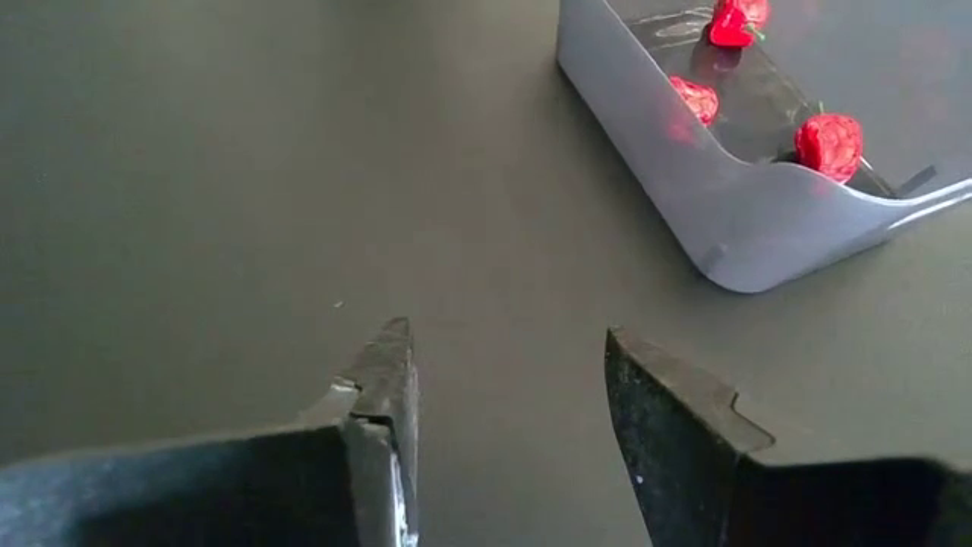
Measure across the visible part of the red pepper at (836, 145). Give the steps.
Real span ≈ 3.0 cm
Opposite edges: (801, 127), (860, 158)
Span in pixels = √((860 - 801)² + (158 - 127)²) = 67 px
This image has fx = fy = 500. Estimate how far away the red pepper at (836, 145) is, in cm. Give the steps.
Depth = focal length · real span / span in pixels = 500 · 3.0 / 67 = 22.4 cm
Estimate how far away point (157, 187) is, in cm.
22.6
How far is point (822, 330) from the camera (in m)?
0.216
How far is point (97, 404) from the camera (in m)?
0.180
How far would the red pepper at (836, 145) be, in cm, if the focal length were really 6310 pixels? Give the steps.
Depth = focal length · real span / span in pixels = 6310 · 3.0 / 67 = 282.5 cm
